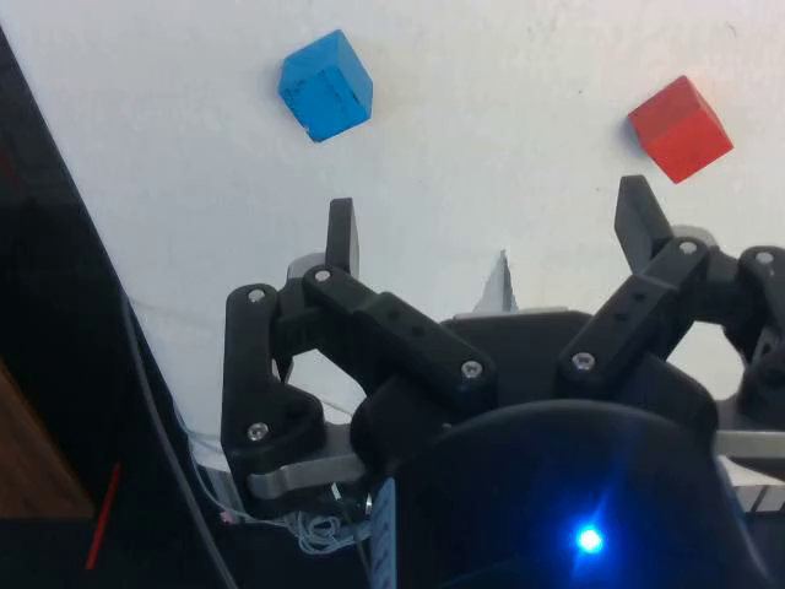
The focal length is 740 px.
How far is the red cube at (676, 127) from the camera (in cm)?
56.8
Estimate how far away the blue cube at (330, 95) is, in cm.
53.7
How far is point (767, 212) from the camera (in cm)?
66.8
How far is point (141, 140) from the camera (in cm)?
62.1
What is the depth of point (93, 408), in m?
1.22
